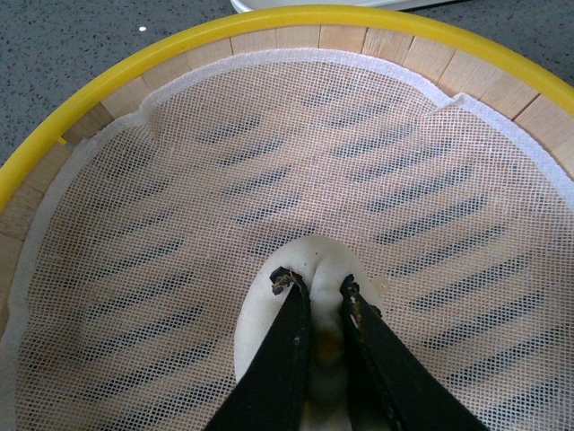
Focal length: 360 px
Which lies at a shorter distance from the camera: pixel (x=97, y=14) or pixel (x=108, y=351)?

Pixel (x=108, y=351)

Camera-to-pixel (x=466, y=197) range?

14.0 centimetres

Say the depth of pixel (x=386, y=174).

14.4 centimetres

